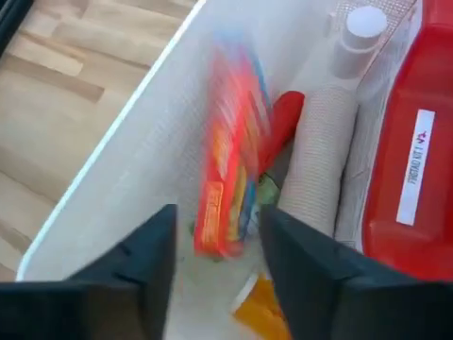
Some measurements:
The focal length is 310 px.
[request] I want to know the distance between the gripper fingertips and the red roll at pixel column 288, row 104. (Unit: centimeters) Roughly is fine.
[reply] 21
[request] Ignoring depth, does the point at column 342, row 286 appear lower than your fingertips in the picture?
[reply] yes
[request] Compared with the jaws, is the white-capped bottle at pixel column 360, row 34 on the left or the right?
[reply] right
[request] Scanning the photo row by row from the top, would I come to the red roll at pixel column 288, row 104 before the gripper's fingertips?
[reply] yes
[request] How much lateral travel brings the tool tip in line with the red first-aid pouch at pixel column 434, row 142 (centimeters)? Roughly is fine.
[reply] right by 12
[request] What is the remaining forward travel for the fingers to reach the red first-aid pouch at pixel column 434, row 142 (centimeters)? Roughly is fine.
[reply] 7
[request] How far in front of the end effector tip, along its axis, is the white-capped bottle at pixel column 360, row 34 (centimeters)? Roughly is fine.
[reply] 20
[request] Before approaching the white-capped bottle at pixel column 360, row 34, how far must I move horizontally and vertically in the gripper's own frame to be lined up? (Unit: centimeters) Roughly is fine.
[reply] right by 13; up by 7
